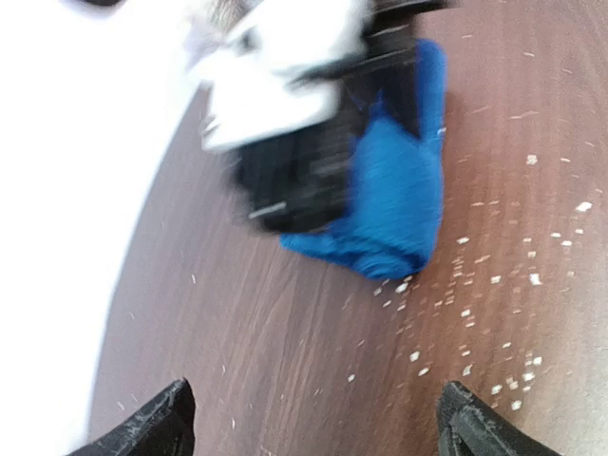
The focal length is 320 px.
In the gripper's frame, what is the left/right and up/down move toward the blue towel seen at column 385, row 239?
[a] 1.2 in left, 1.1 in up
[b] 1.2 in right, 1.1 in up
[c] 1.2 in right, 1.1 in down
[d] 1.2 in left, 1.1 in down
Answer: b
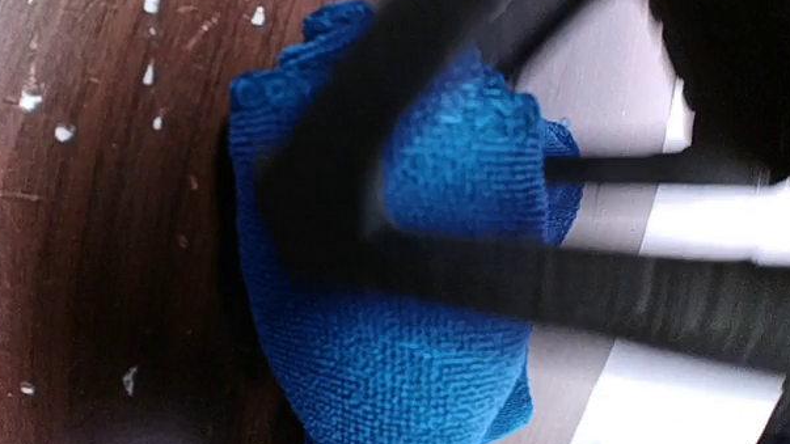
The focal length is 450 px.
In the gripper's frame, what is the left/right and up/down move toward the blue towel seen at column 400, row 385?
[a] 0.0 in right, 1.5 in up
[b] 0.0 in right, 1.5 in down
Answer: a
